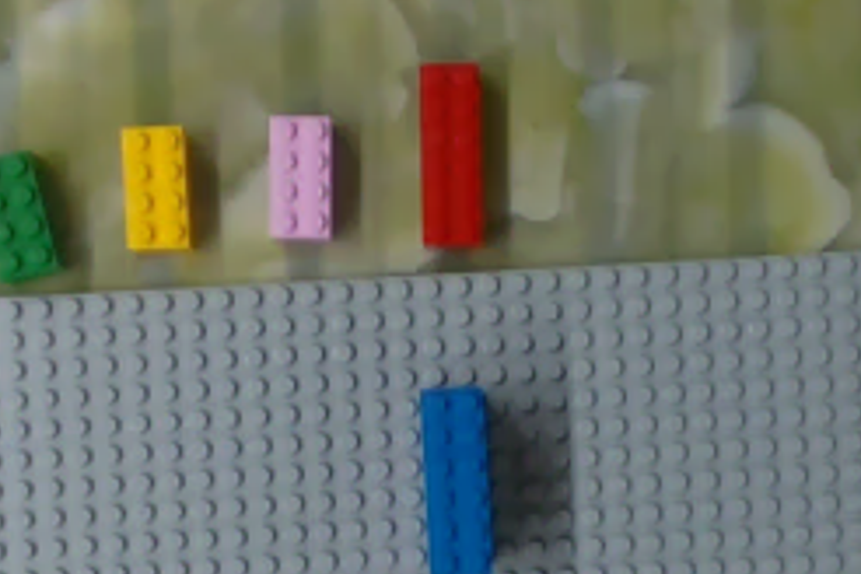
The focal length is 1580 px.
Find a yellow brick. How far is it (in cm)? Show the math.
Location: (159, 229)
Opposite edges: (153, 126), (160, 248)
Size in the image = √((160 − 153)² + (248 − 126)²) = 122 px
Actual size ≈ 3.2 cm
Distance from the camera = focal length × actual size / size in the image = 1580 × 3.2 / 122 = 41.4 cm
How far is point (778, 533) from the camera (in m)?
0.419
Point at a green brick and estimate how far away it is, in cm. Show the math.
Location: (5, 176)
Opposite edges: (0, 158), (30, 277)
Size in the image = √((30 − 0)² + (277 − 158)²) = 123 px
Actual size ≈ 3.1 cm
Distance from the camera = focal length × actual size / size in the image = 1580 × 3.1 / 123 = 39.8 cm
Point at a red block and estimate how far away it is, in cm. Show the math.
Location: (446, 78)
Opposite edges: (448, 64), (454, 246)
Size in the image = √((454 − 448)² + (246 − 64)²) = 182 px
Actual size ≈ 4.7 cm
Distance from the camera = focal length × actual size / size in the image = 1580 × 4.7 / 182 = 40.8 cm
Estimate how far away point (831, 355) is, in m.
0.420
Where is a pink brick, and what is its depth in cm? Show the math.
Location: (299, 131)
Opposite edges: (301, 117), (301, 239)
Size in the image = 239 − 117 = 122 px
Actual size ≈ 3.2 cm
Distance from the camera = focal length × actual size / size in the image = 1580 × 3.2 / 122 = 41.4 cm
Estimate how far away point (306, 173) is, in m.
0.411
